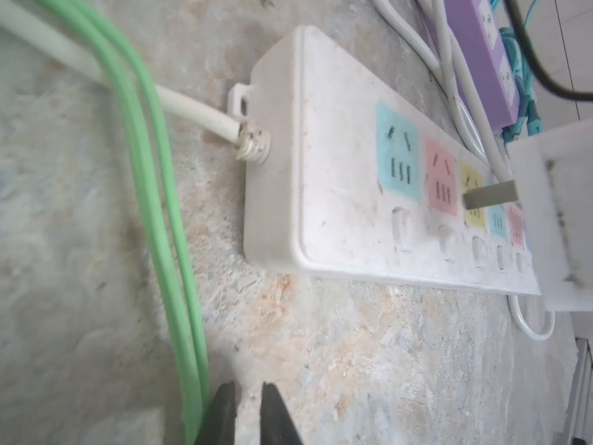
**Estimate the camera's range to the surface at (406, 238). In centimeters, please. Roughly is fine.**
About 13 cm

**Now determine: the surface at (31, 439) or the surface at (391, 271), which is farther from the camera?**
The surface at (391, 271)

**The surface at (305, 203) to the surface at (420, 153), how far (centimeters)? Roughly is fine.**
About 9 cm

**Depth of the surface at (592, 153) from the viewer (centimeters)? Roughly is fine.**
About 10 cm

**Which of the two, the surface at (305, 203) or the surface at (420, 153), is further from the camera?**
The surface at (420, 153)

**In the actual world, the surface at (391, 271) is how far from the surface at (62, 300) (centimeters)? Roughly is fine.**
About 11 cm

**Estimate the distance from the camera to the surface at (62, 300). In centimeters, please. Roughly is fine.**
About 7 cm

